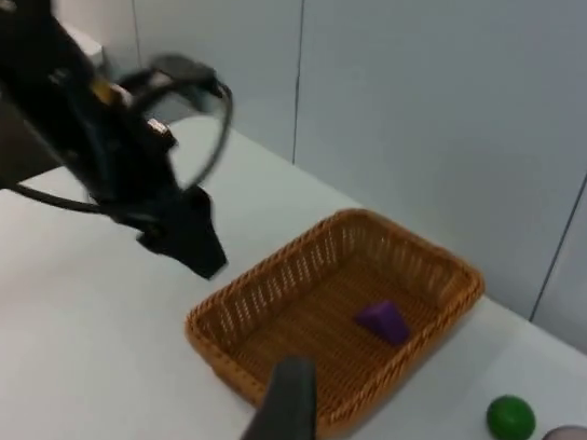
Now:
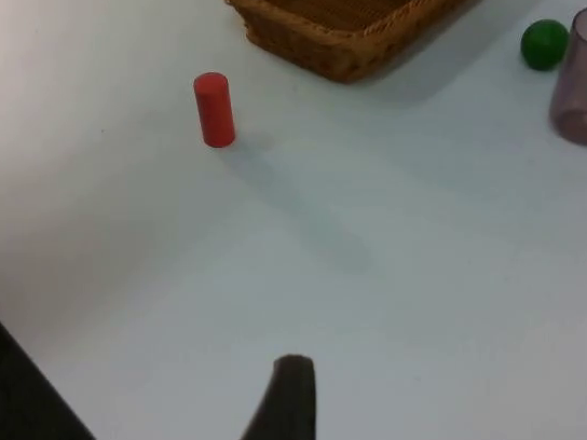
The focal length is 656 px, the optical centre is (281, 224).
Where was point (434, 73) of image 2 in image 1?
[402, 439]
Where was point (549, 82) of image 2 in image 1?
out of view
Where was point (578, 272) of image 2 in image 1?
out of view
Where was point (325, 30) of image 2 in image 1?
hidden
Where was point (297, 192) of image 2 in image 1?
out of view
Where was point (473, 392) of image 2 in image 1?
out of view
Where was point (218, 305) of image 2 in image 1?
out of view
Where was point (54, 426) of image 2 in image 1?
out of view
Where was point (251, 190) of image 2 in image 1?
out of view
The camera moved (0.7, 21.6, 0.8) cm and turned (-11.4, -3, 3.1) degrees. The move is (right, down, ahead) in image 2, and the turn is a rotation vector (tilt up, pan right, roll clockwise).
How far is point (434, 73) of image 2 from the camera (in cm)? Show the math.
Match in image 1: (402, 439)
Lens distortion: small
Without the rotation = (402, 439) rotated by (11.4, 3, -3.1) degrees = (440, 296)
Parallax in y = 296 - 73 = 223 px
Pixels from centre = 296 - 224 = 72 px
Depth = (focal length * move down - pixels from centre * move ahead) / parallax = (656 * 21.6 - 72 * 0.8) / 223 = (14169.6 - 57.6) / 223 = 14112 / 223 = 63.3 cm
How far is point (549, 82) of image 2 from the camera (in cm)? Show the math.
Match in image 1: out of view, so can't triangulate
Depth by eye: about 62.2 cm
